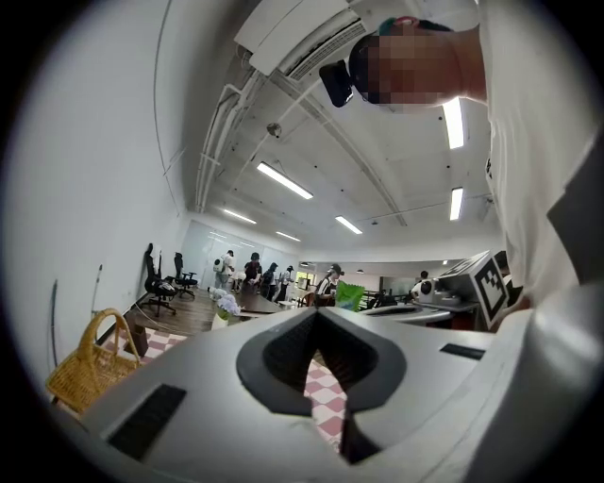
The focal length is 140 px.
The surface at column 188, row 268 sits 366.8 centimeters from the camera.
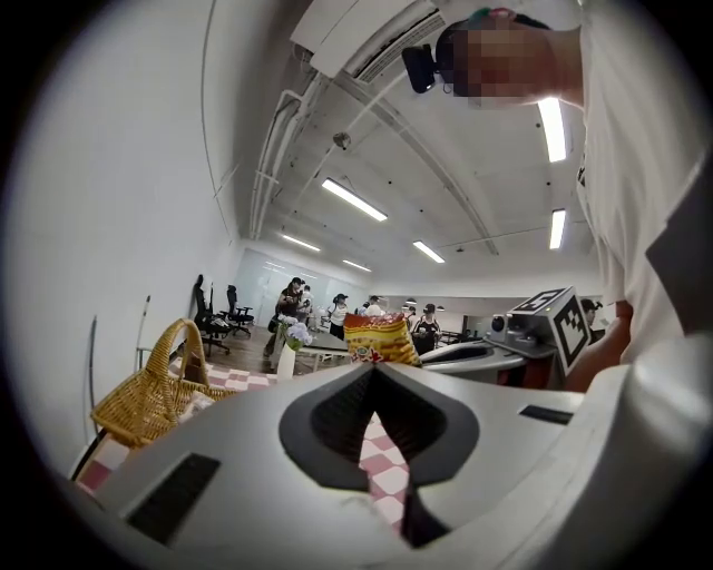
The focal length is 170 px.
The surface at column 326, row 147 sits 222.2 centimeters from the camera.
